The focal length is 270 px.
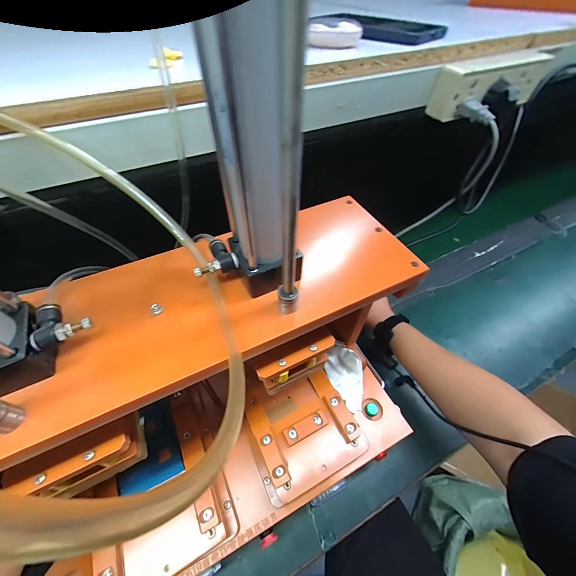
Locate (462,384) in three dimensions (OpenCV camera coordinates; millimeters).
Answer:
(253, 140, 395)

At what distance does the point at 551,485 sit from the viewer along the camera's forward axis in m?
0.276

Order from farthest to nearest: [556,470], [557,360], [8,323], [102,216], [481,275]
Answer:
[102,216]
[481,275]
[557,360]
[556,470]
[8,323]

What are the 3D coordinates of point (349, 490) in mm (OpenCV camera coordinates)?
(98, 322, 433)

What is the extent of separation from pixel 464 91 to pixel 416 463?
54.0 centimetres

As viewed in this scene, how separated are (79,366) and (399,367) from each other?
0.480 metres

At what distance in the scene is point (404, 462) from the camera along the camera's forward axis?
0.455 meters

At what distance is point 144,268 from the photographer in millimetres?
226

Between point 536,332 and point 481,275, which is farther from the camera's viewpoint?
point 481,275

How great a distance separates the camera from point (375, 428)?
0.375 metres

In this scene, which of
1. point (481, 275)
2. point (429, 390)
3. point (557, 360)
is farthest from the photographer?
point (481, 275)

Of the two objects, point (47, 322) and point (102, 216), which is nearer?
point (47, 322)

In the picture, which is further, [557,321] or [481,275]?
[481,275]

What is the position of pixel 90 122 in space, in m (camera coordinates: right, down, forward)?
(-0.154, -0.129, 0.211)

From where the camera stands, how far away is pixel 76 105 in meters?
0.200

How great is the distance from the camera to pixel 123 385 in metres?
0.176

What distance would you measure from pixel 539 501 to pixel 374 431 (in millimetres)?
172

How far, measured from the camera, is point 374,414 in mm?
383

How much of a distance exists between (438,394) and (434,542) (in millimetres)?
490

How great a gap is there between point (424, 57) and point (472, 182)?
16.7 cm

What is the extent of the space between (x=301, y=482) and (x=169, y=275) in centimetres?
26.9

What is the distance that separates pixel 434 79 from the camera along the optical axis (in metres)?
0.322

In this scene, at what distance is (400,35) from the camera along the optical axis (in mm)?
313
